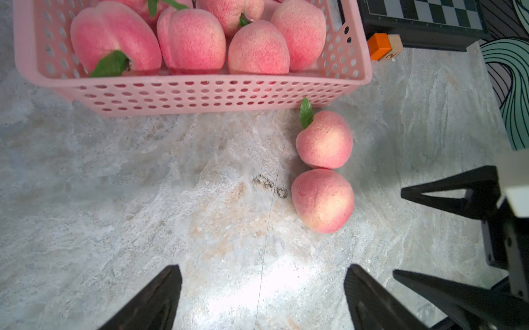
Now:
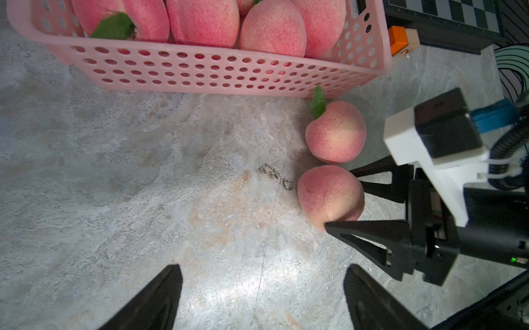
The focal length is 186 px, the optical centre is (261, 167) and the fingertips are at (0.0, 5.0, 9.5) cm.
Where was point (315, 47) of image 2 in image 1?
[299, 61]
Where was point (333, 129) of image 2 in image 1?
[320, 139]
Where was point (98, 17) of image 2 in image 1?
[96, 57]
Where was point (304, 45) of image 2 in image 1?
[287, 63]
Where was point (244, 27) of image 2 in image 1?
[230, 50]
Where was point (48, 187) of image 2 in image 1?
[57, 212]
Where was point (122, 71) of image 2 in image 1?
[120, 101]
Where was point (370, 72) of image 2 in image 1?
[351, 83]
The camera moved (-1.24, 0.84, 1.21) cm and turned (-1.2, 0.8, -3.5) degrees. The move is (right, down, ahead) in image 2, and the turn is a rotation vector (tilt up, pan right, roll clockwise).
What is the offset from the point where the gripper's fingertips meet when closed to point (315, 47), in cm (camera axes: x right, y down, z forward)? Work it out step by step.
Same point in image 1: (299, 61)
Lens distortion: small
With the camera's turn undone = (299, 61) rotated by (1.2, -0.8, 3.5) degrees = (303, 59)
Shift in x = 303 - 315 = -12 px
Pixels from centre = 303 - 261 = 42 px
Depth = (focal length * move right - pixels from centre * move ahead) / shift = (186 * (-1.24) - 42 * 1.21) / (-12) = (-230.64 - 50.82) / (-12) = -281.46 / (-12) = 23.5 cm
Right of the camera ≈ 6.9 cm
Down from the camera ≈ -14.4 cm
From the fingertips = (right, down, depth) - fingertips = (6.9, -14.4, 23.5) - (0.0, 5.0, 9.5) = (6.9, -19.4, 14.0) cm
Between the fingers? no
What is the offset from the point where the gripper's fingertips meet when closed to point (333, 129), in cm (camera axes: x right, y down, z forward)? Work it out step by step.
Same point in image 1: (320, 139)
Lens distortion: small
With the camera's turn undone = (320, 139) rotated by (1.2, -0.8, 3.5) degrees = (319, 139)
Shift in x = 319 - 333 = -14 px
Pixels from centre = 319 - 261 = 58 px
Depth = (focal length * move right - pixels from centre * move ahead) / shift = (186 * (-1.24) - 58 * 1.21) / (-14) = (-230.64 - 70.18) / (-14) = -300.82 / (-14) = 21.5 cm
Right of the camera ≈ 8.3 cm
Down from the camera ≈ -4.1 cm
From the fingertips = (right, down, depth) - fingertips = (8.3, -4.1, 21.5) - (0.0, 5.0, 9.5) = (8.3, -9.1, 12.0) cm
Between the fingers? no
